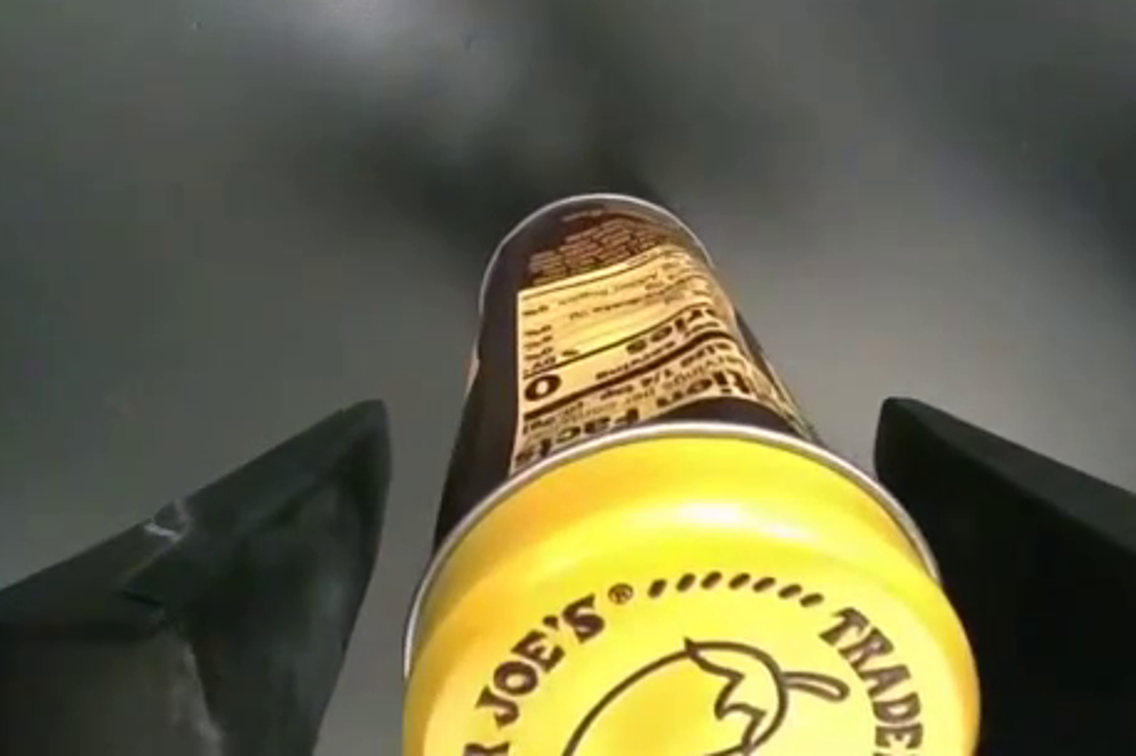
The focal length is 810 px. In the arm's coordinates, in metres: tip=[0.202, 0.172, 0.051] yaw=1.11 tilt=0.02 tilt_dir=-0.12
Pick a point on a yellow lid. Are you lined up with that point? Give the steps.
Yellow lid: pixel (693, 606)
Where the gripper would land: (626, 293)
Gap right in the picture ≈ -0.002 m
Gap up in the picture ≈ 0.016 m (measured in the arm's xy plane; from this camera angle, the point appears below the landing spot)
Picture right, in the arm's axes = (cos(yaw), sin(yaw)) = (cos(1.11), sin(1.11)) = (0.445, 0.896)
Picture up, in the arm's axes = (-sin(yaw), cos(yaw)) = (-0.896, 0.445)
Move = gap right · picture right + gap up · picture up = -0.002 · (0.445, 0.896) + 0.016 · (-0.896, 0.445) = (-0.015, 0.005) m
New position = tip + move = (0.202, 0.172) + (-0.015, 0.005) = (0.187, 0.177) m
Length of the move = √((-0.015)² + 0.005²) = 0.016 m
Lined up (within 0.02 m)? 0.016 < 0.02, so yes
